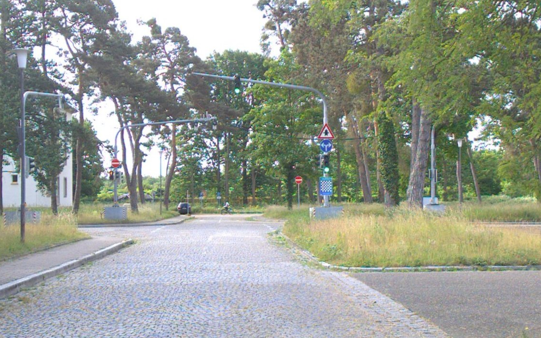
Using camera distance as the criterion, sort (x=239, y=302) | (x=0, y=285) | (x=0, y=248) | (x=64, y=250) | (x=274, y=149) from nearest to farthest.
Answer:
1. (x=239, y=302)
2. (x=0, y=285)
3. (x=0, y=248)
4. (x=64, y=250)
5. (x=274, y=149)

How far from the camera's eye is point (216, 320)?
9.69m

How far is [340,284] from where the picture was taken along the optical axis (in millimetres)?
14581

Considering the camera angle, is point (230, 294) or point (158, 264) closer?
point (230, 294)

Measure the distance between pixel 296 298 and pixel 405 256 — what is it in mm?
6456

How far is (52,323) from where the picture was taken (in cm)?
960

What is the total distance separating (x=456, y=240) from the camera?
19.2 meters

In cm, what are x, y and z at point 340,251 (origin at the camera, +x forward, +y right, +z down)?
(1972, 177, 201)

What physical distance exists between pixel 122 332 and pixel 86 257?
1167cm

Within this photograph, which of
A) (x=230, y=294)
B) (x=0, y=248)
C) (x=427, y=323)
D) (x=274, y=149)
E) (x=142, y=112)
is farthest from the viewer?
(x=274, y=149)

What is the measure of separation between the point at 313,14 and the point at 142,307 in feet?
15.7

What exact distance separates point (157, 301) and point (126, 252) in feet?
43.4

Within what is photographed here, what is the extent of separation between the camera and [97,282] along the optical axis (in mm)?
14691

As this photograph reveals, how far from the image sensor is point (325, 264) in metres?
19.0

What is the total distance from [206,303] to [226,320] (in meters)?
1.55

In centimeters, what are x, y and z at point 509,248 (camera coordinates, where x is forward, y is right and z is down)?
(1887, 577, 184)

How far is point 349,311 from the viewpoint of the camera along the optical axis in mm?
10828

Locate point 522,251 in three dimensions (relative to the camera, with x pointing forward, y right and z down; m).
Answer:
(18.12, 5.84, 1.83)

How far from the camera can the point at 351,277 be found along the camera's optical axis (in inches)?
638

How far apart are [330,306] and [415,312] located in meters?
1.23

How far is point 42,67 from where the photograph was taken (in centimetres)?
5043

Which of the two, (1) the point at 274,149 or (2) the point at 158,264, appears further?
(1) the point at 274,149
